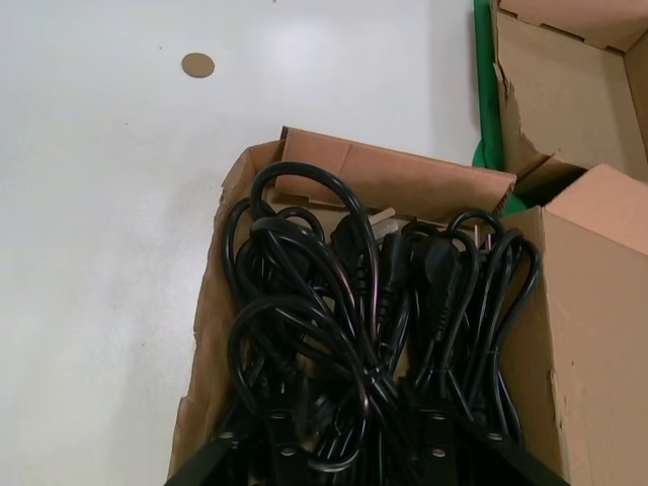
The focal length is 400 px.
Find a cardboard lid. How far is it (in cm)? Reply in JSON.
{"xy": [605, 201], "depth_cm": 31.0}
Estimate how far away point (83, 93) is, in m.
0.296
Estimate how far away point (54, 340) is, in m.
0.234
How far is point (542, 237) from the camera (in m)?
0.291
